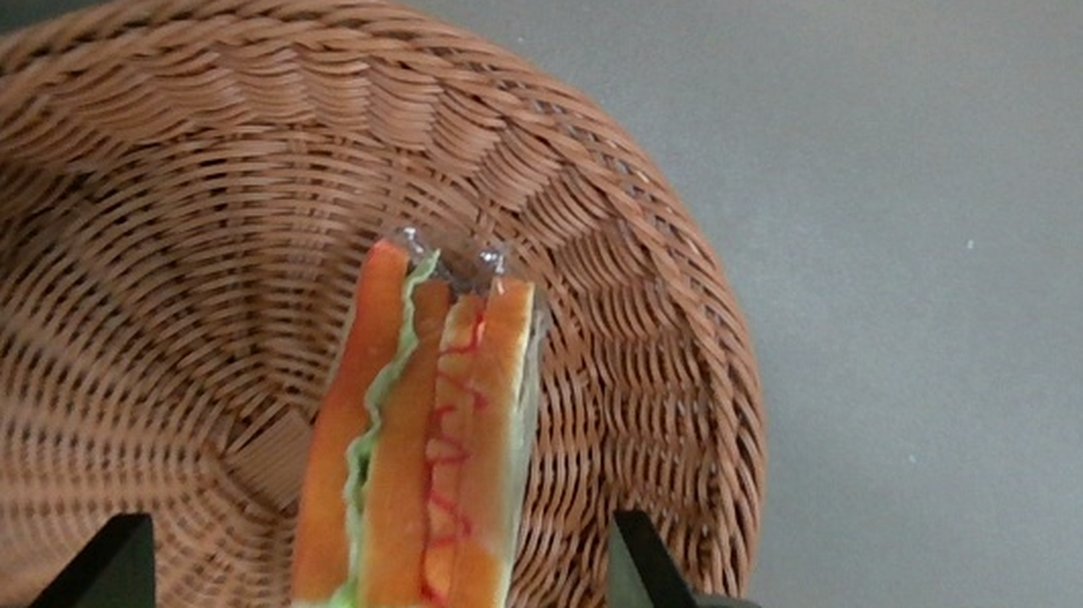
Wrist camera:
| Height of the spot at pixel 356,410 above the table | 8.7 cm |
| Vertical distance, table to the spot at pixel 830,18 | 0.0 cm |
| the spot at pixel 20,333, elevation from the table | 1.6 cm |
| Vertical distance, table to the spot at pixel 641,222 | 5.1 cm |
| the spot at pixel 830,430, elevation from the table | 0.0 cm |
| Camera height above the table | 26.3 cm |
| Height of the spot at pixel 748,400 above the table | 5.3 cm |
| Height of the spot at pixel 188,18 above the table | 4.7 cm |
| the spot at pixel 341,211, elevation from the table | 1.5 cm |
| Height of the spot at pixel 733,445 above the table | 5.5 cm |
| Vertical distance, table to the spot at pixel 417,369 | 7.9 cm |
